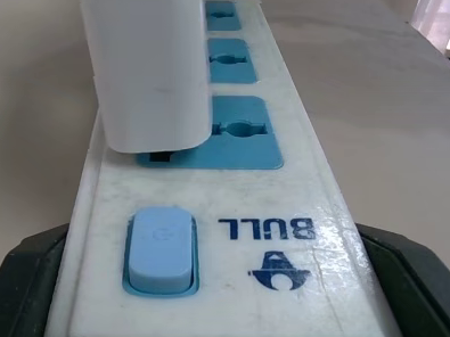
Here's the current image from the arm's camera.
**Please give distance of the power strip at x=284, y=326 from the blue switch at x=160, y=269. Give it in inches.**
Roughly 0.9 inches.

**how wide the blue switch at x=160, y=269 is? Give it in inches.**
0.5 inches, roughly.

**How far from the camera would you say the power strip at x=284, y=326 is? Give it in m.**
Looks like 0.071 metres.

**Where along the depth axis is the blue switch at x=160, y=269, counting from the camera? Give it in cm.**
7.5 centimetres.

